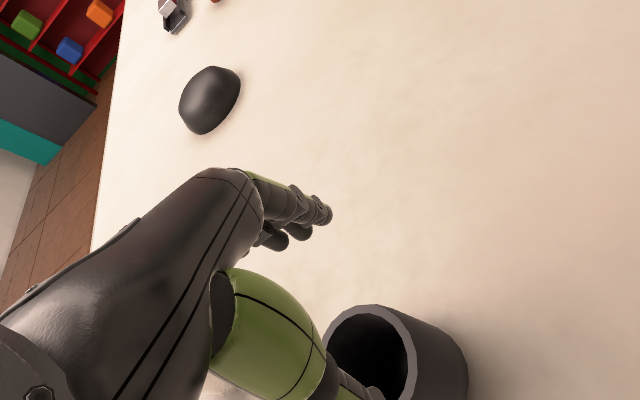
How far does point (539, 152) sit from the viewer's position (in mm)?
330

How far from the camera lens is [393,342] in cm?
31.8

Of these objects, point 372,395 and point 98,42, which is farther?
point 98,42

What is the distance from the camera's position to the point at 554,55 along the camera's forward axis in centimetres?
35.9

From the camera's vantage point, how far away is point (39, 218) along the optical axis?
393.9 centimetres

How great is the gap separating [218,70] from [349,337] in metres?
0.600

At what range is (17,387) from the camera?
5.3 centimetres

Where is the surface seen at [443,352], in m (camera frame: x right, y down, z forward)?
(0.089, 0.109, 0.262)

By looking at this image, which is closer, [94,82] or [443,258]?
[443,258]

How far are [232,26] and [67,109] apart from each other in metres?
4.452

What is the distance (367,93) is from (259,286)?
17.26 inches

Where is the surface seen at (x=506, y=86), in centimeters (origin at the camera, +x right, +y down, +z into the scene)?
(19.2, -11.7, 37.6)

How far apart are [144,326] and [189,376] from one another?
0.048 feet

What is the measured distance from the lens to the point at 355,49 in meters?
0.552

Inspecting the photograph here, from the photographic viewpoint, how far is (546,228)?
302mm

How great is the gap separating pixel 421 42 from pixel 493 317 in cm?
34.9

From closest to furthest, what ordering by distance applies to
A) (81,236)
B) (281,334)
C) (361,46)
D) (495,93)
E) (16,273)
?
(281,334) → (495,93) → (361,46) → (81,236) → (16,273)

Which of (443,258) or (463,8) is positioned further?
(463,8)

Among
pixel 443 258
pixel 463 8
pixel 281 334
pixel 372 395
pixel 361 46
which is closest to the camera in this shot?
pixel 281 334

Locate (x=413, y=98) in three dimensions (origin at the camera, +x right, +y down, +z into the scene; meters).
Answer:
(0.114, -0.123, 0.444)

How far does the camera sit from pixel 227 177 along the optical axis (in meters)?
0.129

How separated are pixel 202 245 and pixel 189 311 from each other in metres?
0.021

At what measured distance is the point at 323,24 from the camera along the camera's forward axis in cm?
63.5
